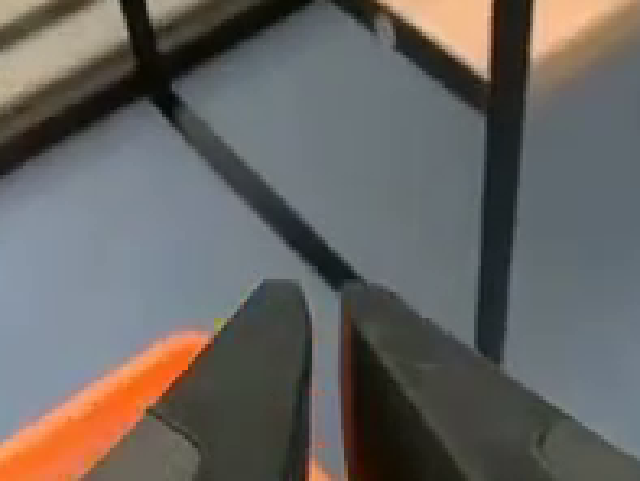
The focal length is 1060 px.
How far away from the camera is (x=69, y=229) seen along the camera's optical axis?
407 mm

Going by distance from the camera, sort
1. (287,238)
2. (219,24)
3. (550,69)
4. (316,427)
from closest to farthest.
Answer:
(550,69) < (316,427) < (287,238) < (219,24)

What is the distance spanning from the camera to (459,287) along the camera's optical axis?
0.379 m

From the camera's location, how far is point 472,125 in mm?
427

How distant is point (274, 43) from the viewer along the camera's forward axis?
0.467 meters

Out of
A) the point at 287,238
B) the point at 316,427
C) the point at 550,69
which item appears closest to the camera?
the point at 550,69

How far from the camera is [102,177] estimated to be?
423 millimetres

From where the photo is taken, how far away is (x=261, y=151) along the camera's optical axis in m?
0.427

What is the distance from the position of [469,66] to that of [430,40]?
0.014 m

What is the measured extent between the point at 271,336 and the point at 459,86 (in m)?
0.158

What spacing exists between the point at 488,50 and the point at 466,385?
0.150 m

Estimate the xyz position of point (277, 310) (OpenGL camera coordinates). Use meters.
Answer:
(-0.004, -0.006, -0.100)

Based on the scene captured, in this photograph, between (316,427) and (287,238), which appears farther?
(287,238)

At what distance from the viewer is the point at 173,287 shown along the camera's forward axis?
15.21 inches

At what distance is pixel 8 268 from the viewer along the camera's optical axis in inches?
15.62

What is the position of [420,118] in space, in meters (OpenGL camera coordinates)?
(0.040, 0.050, -0.431)

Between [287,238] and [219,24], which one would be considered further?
[219,24]

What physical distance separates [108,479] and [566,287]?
1.060 ft

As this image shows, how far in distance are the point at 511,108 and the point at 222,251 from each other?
0.596 feet

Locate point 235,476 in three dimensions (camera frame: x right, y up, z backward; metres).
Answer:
(-0.006, -0.015, -0.068)

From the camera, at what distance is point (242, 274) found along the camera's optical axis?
38.8 centimetres

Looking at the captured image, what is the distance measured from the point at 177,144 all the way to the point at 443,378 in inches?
14.09
